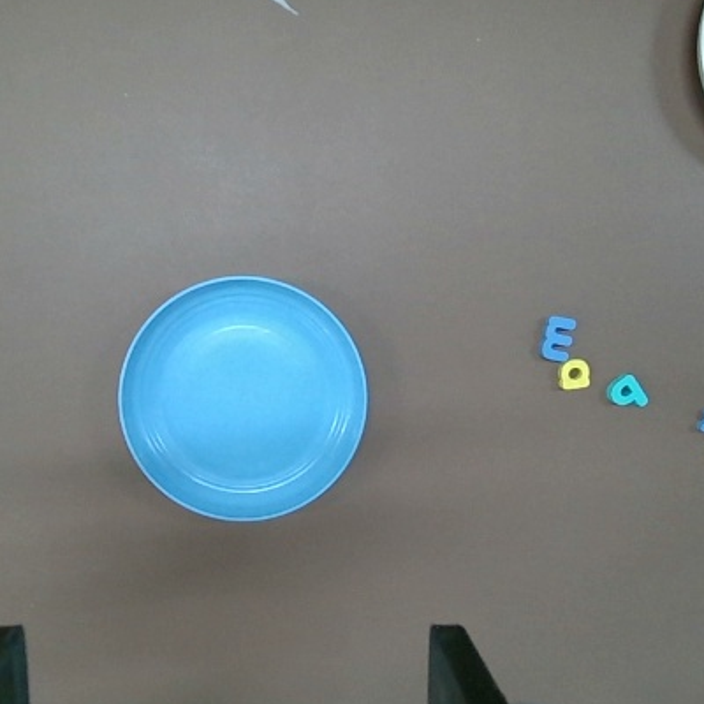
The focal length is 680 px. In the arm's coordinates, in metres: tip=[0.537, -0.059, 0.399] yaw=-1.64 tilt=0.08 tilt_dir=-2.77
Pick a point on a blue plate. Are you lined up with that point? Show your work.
Blue plate: at (242, 384)
Going straight down, the gripper lands at: (243, 381)
Gap right in the image ~ -0.002 m
Gap up in the image ~ -0.003 m
Image right, in the arm's axes = (cos(yaw), sin(yaw)) = (cos(-1.64), sin(-1.64)) = (-0.069, -0.998)
Image up, in the arm's axes = (-sin(yaw), cos(yaw)) = (0.998, -0.069)
Move = gap right * image right + gap up * image up = -0.002 * (-0.069, -0.998) + (-0.003) * (0.998, -0.069) = (-0.003, 0.002) m
Goal = tip + move = (0.537, -0.059) + (-0.003, 0.002) = (0.534, -0.057) m
Distance to move = sqrt((-0.003)**2 + 0.002**2) = 0.004 m
Lined up (within 0.02 m)? 0.004 < 0.02, so yes
